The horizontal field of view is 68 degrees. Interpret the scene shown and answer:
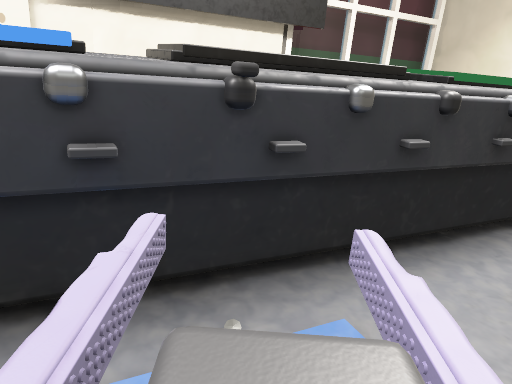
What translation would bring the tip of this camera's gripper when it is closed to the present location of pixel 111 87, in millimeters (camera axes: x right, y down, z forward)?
(-190, -157, 331)

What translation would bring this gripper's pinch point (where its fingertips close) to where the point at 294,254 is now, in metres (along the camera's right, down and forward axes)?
(0.080, 0.112, 0.639)

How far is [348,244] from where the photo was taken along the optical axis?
0.870m

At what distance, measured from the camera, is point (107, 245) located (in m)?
0.617

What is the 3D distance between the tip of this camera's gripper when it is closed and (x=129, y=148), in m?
0.416

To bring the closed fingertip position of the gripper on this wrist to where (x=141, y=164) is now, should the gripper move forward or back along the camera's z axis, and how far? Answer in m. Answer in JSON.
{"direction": "forward", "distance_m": 0.381}

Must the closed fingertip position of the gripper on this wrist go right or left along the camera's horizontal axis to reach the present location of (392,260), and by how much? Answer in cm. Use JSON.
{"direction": "right", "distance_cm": 4.9}

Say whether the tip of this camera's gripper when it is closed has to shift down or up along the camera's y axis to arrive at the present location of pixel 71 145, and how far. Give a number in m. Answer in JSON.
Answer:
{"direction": "up", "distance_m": 0.080}

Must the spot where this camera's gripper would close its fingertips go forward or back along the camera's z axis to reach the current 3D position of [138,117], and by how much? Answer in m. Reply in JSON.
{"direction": "forward", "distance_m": 0.358}

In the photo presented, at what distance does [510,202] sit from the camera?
1.117 meters

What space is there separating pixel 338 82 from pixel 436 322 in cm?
66.5

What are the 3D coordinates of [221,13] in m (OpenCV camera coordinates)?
(-0.249, -1.288, 2.753)

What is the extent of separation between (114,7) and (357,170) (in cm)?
244.0

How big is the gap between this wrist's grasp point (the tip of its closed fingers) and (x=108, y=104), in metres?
0.412

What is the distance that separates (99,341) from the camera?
0.314ft

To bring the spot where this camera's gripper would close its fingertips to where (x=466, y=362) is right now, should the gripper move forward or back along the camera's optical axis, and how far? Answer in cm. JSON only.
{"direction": "back", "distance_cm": 7.6}

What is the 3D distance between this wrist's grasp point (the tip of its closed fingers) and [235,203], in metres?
0.533

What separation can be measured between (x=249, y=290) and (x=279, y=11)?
2750 mm

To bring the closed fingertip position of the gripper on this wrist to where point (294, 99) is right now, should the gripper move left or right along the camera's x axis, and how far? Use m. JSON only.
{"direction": "right", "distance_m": 0.062}

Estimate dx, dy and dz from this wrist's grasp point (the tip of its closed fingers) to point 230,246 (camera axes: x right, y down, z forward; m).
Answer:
(-0.050, 0.083, 0.558)
